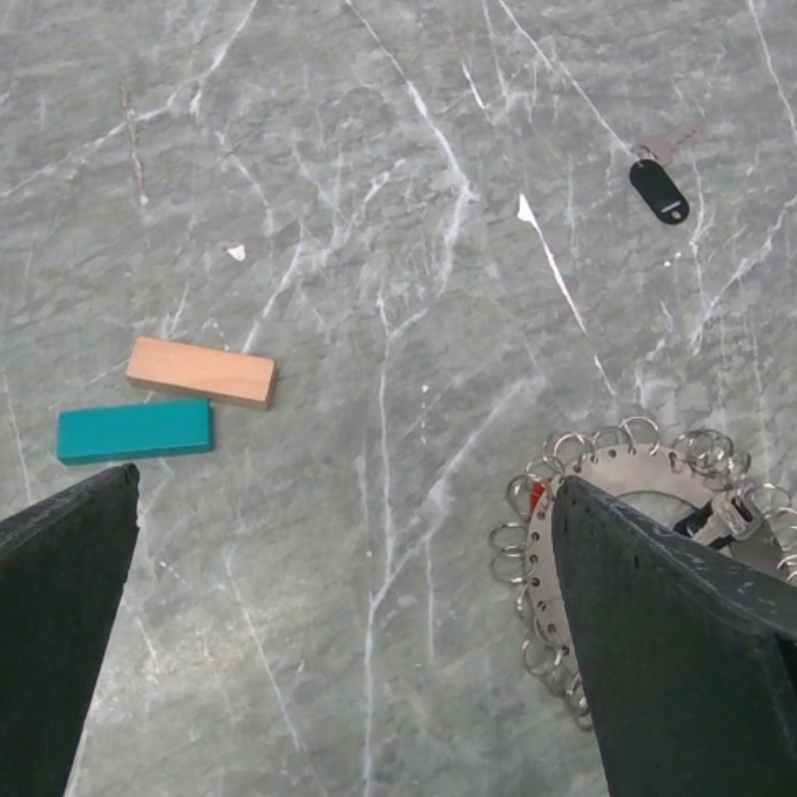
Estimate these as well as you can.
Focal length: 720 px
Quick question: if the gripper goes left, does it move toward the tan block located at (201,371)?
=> Yes
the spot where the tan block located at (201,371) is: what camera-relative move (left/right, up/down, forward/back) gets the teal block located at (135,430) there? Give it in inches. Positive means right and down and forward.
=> (1.2, -1.2, 0.5)
